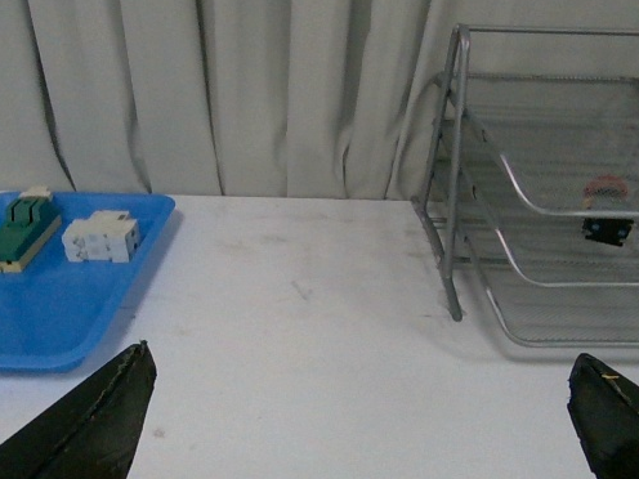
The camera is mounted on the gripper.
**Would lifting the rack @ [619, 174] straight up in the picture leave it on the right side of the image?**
Yes

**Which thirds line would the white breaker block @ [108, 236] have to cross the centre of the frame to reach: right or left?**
Right

